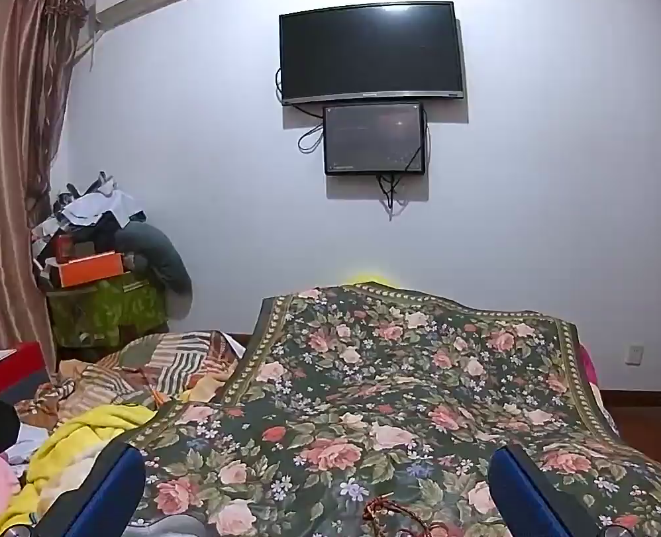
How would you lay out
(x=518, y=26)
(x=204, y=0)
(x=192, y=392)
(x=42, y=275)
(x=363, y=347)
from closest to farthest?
(x=192, y=392)
(x=363, y=347)
(x=518, y=26)
(x=42, y=275)
(x=204, y=0)

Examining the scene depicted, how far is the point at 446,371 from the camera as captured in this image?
2.497 feet

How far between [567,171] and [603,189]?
0.178 m

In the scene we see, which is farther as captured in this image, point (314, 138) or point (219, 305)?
point (219, 305)

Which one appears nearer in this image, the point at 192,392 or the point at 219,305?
the point at 192,392

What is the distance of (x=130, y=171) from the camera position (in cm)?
189.7

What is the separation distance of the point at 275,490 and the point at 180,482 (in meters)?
0.104

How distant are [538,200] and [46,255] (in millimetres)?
2151

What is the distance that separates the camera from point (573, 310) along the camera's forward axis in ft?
4.981

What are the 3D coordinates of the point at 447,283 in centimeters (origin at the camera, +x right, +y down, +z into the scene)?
(48.1, 5.1, 164.4)

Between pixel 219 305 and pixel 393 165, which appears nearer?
pixel 393 165

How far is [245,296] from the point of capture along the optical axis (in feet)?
6.136

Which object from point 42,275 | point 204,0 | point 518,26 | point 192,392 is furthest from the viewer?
point 204,0

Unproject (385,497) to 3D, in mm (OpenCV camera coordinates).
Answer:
(54, 210, 334)

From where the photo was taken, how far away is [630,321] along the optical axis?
1450 mm

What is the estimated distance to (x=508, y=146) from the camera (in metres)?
1.483

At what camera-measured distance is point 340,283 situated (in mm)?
1755

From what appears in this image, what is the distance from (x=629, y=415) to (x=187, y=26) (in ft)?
9.119

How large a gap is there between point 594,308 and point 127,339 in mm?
1870

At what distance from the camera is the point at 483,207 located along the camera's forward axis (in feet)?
5.089

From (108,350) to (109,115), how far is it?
1265 millimetres

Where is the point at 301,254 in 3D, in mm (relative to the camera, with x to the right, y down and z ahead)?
(-127, -61, 1774)

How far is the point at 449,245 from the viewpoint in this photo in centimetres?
161.3
